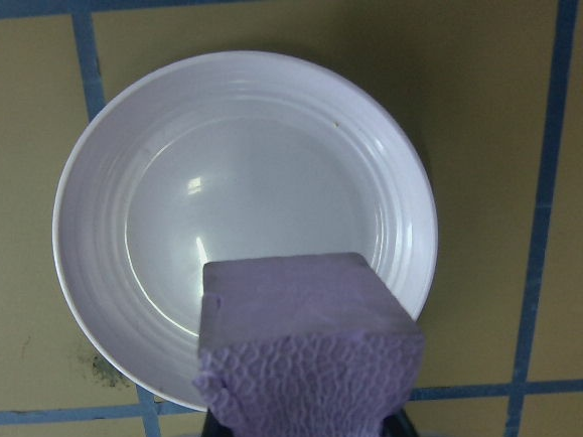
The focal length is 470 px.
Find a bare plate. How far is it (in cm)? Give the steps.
Pixel: (241, 180)
Edge pixels: (63, 291), (408, 141)
Apparent size = √((408 - 63)² + (291 - 141)²) = 376 px
True size ≈ 19.3 cm
Depth = focal length × true size / apparent size = 470 × 19.3 / 376 = 24.1 cm
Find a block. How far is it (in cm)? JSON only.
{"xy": [307, 383], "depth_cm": 12.2}
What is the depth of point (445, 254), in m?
0.27
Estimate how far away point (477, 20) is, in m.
0.23
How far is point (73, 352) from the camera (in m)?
0.29
